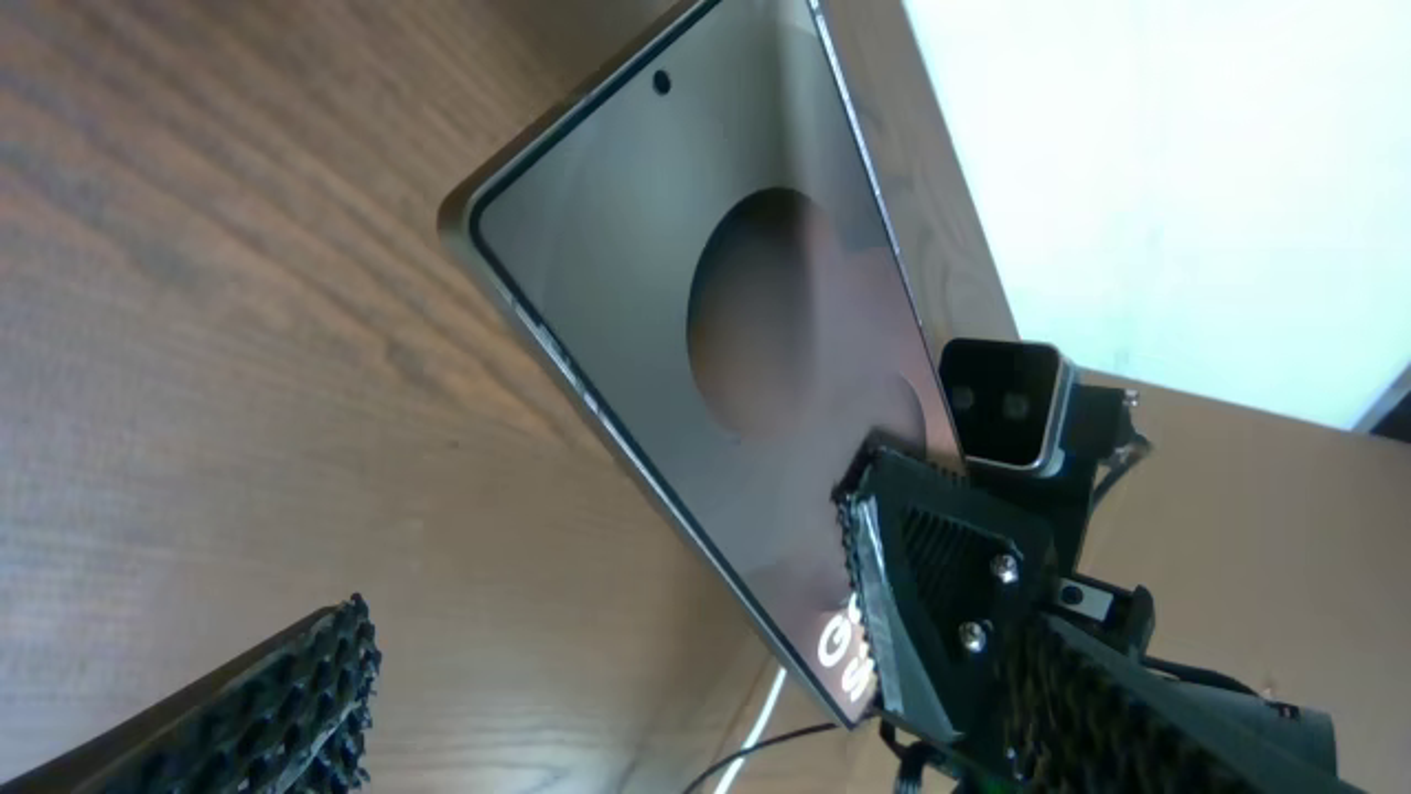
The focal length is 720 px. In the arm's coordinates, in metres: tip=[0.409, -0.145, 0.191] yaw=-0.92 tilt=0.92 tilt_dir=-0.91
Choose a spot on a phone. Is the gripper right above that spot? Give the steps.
Phone: at (669, 230)
Spot straight below the gripper: (154, 329)
Error right in the picture ≈ 0.026 m
Error up in the picture ≈ 0.048 m
Picture right, in the arm's axes = (cos(yaw), sin(yaw)) = (cos(-0.92), sin(-0.92)) = (0.606, -0.796)
Picture up, in the arm's axes = (-sin(yaw), cos(yaw)) = (0.796, 0.606)
Move = error right * picture right + error up * picture up = 0.026 * (0.606, -0.796) + 0.048 * (0.796, 0.606) = (0.054, 0.008) m
New position = tip + move = (0.409, -0.145) + (0.054, 0.008) = (0.463, -0.137) m
Distance to move = sqrt(0.054^2 + 0.008^2) = 0.055 m
Lined up (within 0.02 m)? 0.055 >= 0.02, so no
